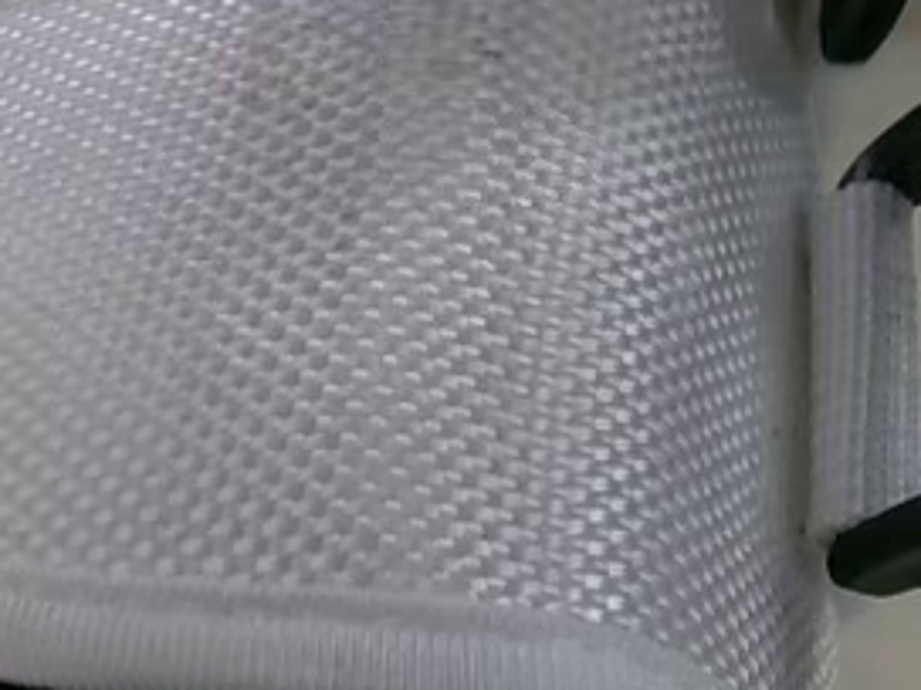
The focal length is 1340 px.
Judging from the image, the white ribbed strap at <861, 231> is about 2.3 centimeters long.
